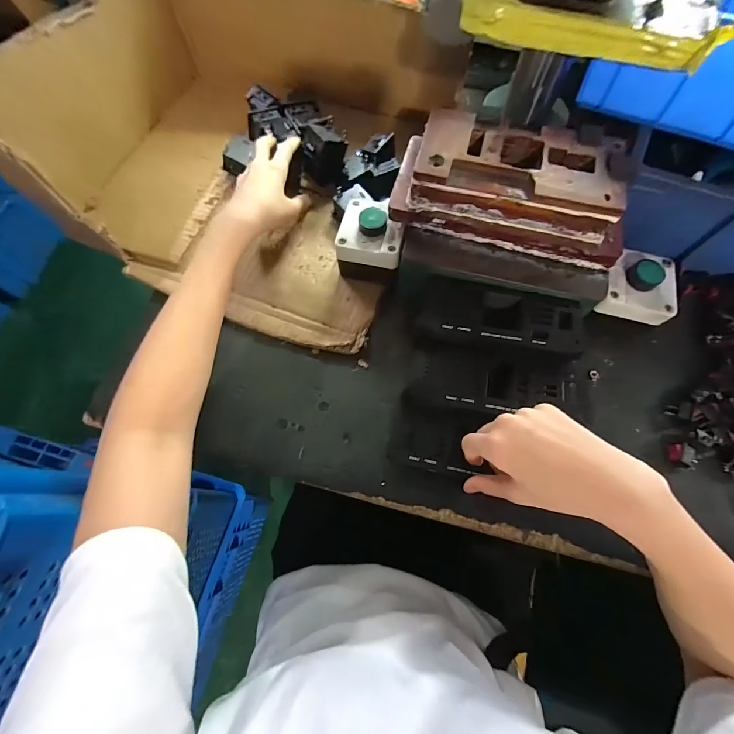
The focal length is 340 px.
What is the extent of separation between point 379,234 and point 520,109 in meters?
0.230

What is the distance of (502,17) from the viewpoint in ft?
0.705

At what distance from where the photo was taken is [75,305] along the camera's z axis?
1134 mm

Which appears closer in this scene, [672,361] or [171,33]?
[672,361]

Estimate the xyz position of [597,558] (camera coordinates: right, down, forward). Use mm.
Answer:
(199, 166, 293)

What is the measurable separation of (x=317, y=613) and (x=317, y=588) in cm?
2.5

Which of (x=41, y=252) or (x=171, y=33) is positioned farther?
(x=41, y=252)

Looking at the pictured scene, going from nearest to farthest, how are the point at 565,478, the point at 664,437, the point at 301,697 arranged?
the point at 301,697 → the point at 565,478 → the point at 664,437

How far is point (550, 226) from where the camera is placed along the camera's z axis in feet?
1.022

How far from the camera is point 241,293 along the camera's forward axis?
1.256ft

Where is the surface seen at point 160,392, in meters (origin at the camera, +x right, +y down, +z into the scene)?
(-0.160, 0.020, 0.268)

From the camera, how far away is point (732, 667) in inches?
9.28

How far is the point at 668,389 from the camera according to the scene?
0.345 meters

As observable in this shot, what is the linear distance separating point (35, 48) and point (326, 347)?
0.409 metres

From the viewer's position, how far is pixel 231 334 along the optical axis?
0.367 meters

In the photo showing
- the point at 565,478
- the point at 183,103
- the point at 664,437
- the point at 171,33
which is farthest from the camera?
the point at 183,103

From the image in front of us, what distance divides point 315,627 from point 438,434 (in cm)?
24.3

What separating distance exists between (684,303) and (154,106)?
70.8 cm

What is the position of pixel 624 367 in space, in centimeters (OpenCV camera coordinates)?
(26.9, 0.1, 35.8)

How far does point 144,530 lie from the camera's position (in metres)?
0.209

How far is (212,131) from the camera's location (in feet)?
1.842

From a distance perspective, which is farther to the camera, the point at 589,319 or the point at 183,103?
the point at 183,103

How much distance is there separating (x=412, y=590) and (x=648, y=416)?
0.299 meters
